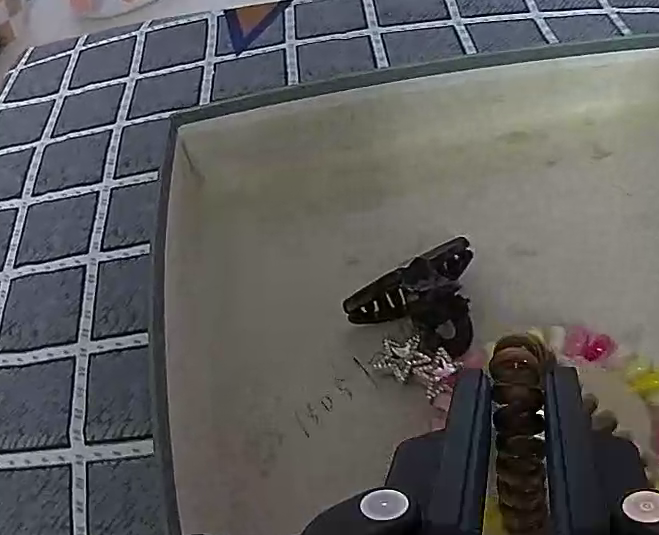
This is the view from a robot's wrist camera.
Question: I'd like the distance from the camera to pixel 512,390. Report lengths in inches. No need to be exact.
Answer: 5 inches.

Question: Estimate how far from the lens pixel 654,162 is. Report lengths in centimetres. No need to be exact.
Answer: 21 centimetres.

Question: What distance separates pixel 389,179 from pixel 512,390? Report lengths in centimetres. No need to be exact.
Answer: 12 centimetres.

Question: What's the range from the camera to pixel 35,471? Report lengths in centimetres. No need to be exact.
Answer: 18 centimetres.

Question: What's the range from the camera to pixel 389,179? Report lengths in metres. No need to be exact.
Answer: 0.23 metres.

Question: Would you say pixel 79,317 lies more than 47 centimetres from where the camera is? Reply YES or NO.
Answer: NO.

